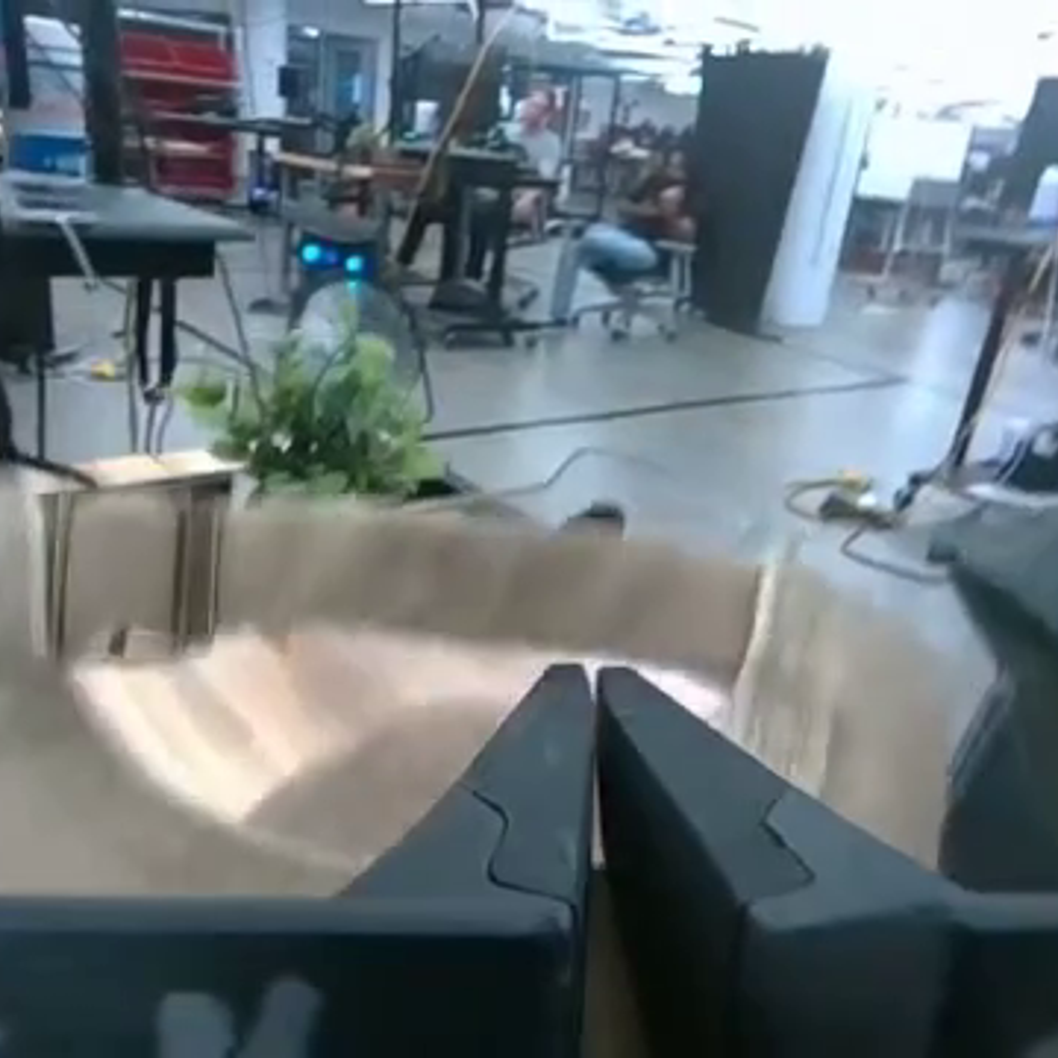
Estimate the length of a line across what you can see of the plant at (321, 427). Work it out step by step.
True size ≈ 11.6 cm
Endpoints: (241, 463), (410, 389)
Apparent size = √((410 − 241)² + (463 − 389)²) = 184 px
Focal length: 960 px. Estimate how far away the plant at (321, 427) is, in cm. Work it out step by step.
Distance = focal length × true size ÷ apparent size = 960 × 11.6 ÷ 184 = 60.5 cm
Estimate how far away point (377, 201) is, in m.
4.601
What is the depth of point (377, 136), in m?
4.513
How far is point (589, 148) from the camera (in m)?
4.743
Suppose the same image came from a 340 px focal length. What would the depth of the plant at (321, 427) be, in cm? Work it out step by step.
Distance = focal length × true size ÷ apparent size = 340 × 11.6 ÷ 184 = 21.4 cm
